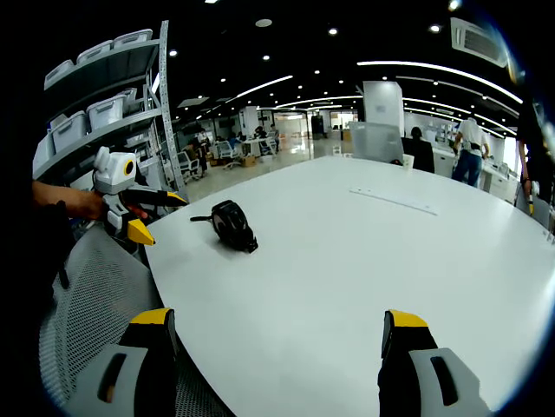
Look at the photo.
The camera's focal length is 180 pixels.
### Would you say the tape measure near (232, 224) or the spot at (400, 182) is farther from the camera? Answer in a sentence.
Depth comparison of the tape measure near (232, 224) and the spot at (400, 182): the farther is the spot at (400, 182).

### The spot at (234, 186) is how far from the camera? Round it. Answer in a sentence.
In camera coordinates, the spot at (234, 186) has a depth of 71 centimeters.

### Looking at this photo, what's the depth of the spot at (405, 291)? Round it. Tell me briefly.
The spot at (405, 291) sits 21 centimeters from the camera.

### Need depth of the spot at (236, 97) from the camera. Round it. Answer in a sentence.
Measured from the camera, the spot at (236, 97) is 436 centimeters away.

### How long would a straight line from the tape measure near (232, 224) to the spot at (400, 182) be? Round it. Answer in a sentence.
The actual distance between the tape measure near (232, 224) and the spot at (400, 182) is close to 66 centimeters.

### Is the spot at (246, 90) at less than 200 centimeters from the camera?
no

